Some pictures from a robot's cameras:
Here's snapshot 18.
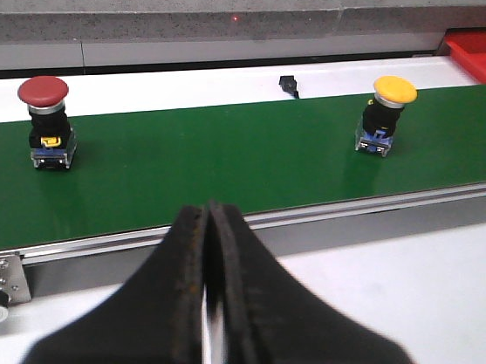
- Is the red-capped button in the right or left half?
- left
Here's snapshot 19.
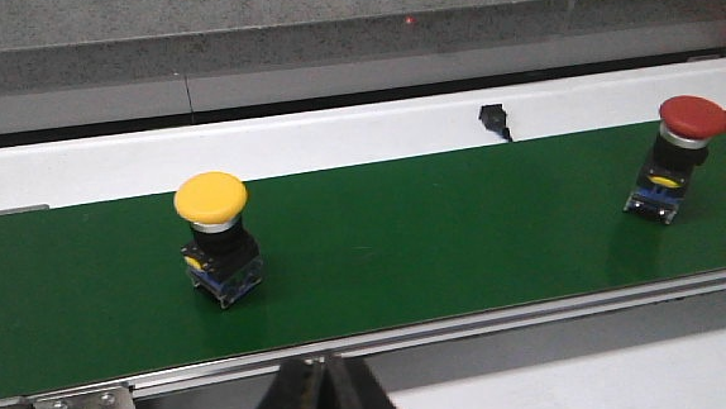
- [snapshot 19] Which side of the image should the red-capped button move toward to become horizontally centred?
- left
